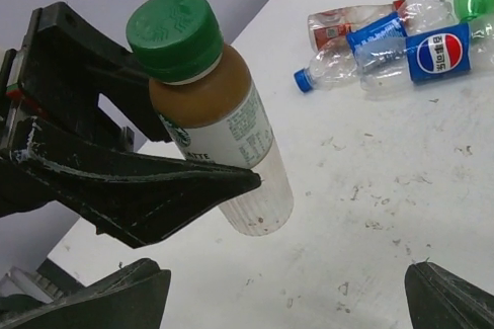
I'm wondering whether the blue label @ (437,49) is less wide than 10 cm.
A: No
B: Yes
B
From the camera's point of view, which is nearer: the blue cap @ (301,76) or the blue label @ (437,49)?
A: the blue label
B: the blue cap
A
